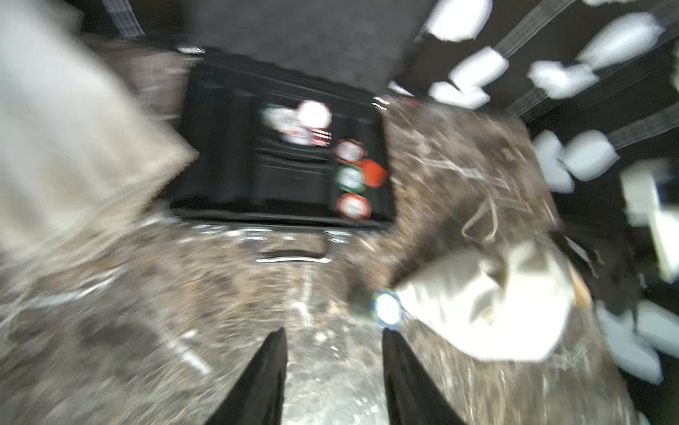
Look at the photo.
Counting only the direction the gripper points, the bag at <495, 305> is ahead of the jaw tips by 14cm.
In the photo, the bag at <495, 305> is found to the right of the gripper.
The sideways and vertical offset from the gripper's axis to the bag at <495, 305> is 19cm to the right and 13cm down.
